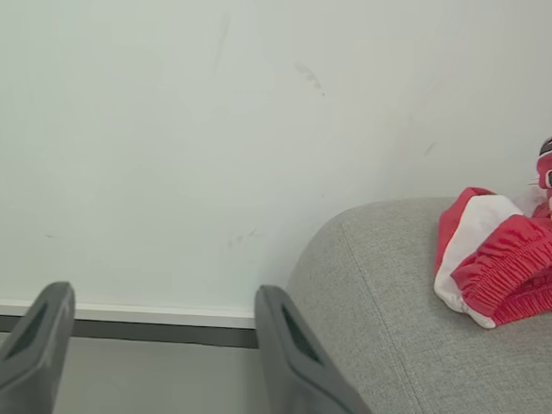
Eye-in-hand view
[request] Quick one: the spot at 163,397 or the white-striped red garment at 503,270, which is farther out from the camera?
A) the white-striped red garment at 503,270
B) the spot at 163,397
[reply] B
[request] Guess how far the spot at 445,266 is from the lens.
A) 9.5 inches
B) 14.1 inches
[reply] B
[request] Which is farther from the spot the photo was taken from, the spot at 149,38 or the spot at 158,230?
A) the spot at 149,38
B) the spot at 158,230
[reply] B
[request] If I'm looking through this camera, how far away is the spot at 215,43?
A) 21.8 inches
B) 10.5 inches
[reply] A
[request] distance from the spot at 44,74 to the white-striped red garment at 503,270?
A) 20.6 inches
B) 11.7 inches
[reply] A
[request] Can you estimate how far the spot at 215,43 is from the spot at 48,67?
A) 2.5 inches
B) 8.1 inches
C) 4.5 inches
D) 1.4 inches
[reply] B
